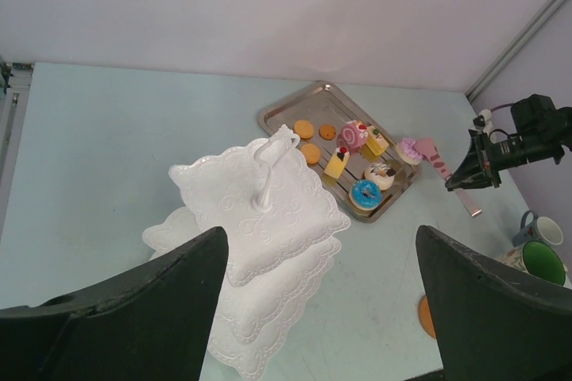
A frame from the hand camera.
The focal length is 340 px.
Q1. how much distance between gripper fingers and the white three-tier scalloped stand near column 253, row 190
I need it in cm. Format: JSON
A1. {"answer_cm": 23.9}

